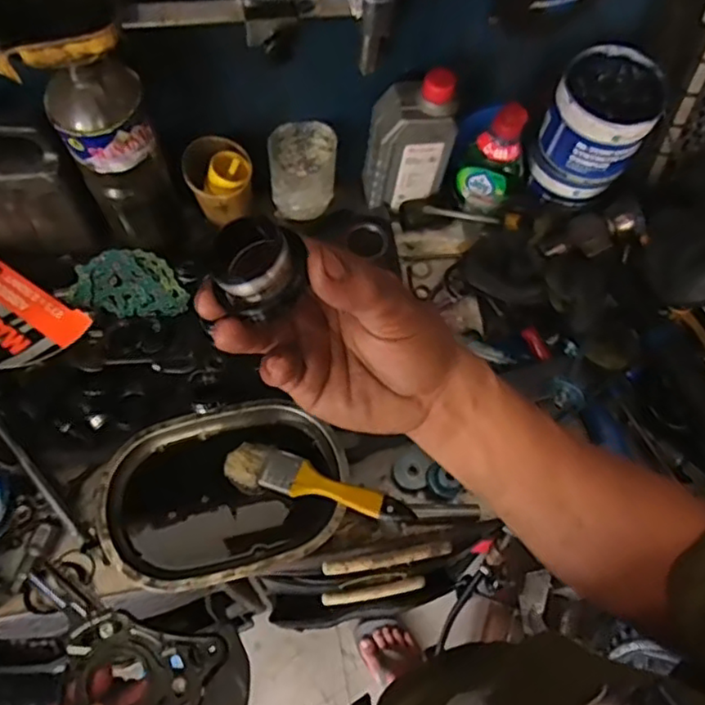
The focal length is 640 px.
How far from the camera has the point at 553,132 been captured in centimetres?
65.8

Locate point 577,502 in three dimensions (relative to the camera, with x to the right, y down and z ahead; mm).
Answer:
(131, 88, 373)

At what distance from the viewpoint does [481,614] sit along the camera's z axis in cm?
129.1

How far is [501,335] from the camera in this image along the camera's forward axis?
68.6cm

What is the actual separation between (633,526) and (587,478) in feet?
0.123

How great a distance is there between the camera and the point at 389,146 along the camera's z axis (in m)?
0.641

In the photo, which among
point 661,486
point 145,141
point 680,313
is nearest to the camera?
point 661,486

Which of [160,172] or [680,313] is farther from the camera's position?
[680,313]

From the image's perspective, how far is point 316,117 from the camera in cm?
68.9

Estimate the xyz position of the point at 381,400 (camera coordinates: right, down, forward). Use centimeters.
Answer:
(1.6, 2.6, 34.4)

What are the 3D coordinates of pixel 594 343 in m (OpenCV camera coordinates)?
(0.236, -0.008, 0.623)

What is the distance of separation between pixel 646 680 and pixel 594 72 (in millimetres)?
590

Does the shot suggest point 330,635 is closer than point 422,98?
No

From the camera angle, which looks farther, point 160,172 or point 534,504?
point 160,172

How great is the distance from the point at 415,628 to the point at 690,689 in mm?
1124

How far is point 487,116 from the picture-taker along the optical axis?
69.1cm

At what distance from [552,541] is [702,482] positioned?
0.294m

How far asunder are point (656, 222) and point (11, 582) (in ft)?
2.351

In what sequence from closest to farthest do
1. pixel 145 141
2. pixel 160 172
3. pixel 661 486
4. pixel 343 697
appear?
pixel 661 486 < pixel 145 141 < pixel 160 172 < pixel 343 697

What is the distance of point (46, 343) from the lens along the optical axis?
62.5cm

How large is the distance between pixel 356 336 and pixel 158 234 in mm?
393

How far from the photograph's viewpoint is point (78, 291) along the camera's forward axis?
0.650 meters

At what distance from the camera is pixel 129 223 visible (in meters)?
0.623
